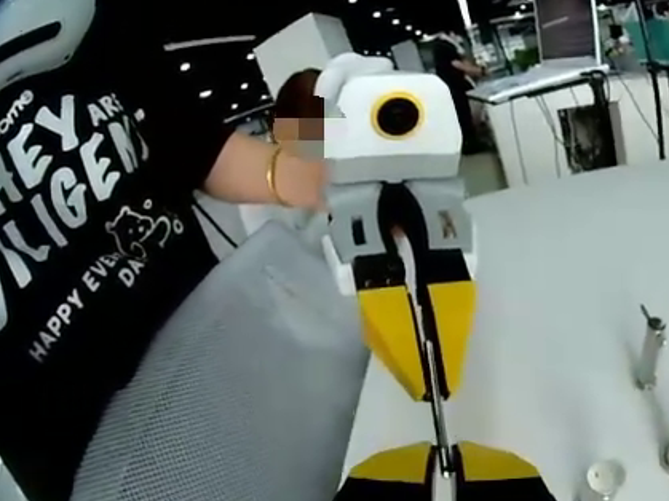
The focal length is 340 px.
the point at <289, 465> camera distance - 26.5 centimeters
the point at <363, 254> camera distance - 15.4 centimeters
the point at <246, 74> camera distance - 406.1 centimeters
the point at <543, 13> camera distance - 58.7 centimeters
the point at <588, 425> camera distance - 15.4 centimeters
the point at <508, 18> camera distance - 314.8 centimeters
